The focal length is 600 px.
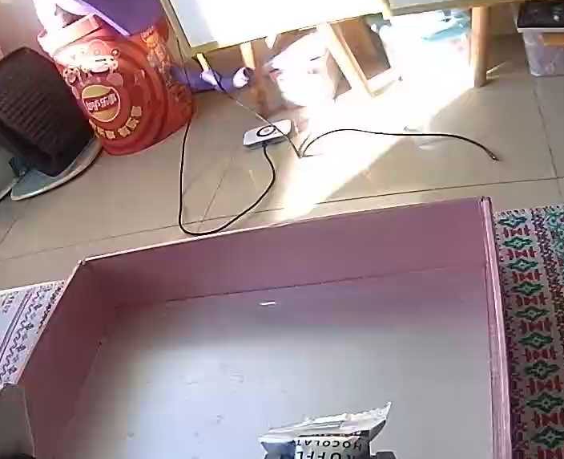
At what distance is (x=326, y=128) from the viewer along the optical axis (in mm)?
1134

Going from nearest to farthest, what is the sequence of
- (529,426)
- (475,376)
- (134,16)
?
(529,426), (475,376), (134,16)

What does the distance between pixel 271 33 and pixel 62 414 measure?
92.0 centimetres

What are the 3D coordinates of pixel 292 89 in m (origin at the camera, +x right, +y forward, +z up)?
(0.019, 1.205, 0.288)

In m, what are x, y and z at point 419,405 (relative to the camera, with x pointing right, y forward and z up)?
(0.060, 0.248, -0.076)

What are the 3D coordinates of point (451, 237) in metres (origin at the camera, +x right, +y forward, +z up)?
(0.086, 0.296, -0.003)

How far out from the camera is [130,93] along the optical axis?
1283 mm

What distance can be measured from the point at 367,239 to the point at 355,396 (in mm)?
84

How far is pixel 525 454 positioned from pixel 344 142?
2.962ft

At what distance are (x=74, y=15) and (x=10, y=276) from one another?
581mm

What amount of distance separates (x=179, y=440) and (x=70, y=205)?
110.4 cm

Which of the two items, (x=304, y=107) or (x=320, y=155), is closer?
(x=320, y=155)

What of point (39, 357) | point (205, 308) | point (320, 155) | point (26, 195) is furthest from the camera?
point (26, 195)

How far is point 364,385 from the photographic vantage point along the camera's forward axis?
0.878 feet

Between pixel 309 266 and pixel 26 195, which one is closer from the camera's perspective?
pixel 309 266

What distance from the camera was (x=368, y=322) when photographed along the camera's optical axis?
29.6cm

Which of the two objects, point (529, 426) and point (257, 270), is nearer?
point (529, 426)

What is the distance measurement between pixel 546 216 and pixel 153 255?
0.745 ft

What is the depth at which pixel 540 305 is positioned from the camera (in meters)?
0.268

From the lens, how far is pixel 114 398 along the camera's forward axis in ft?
1.040

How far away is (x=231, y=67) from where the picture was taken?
120.9 cm

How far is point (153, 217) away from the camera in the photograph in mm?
1110

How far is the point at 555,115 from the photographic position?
95.5 cm
